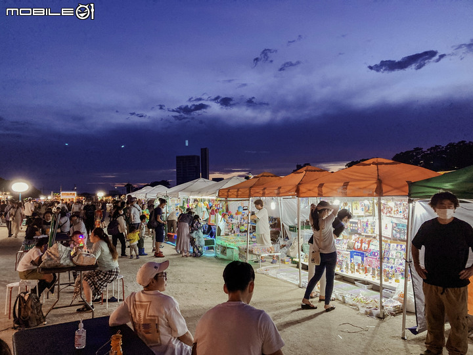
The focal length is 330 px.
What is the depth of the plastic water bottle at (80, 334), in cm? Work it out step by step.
Edge pixels: (81, 320), (79, 349)
Physical span ~ 20.8 cm
Span in the image = sqrt((81 - 79)**2 + (349 - 320)**2) = 29 px
Depth = focal length * physical span / span in the image = 330 * 20.8 / 29 = 236.7 cm
